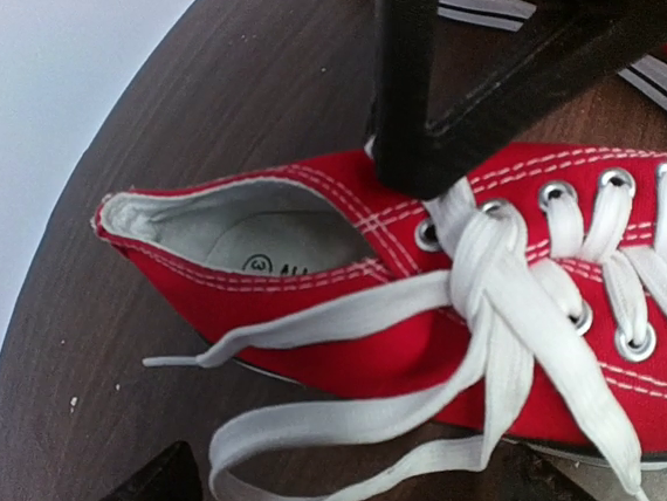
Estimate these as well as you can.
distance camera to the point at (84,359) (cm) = 21.2
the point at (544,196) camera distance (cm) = 8.1
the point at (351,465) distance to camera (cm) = 12.5
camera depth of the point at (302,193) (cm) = 10.3
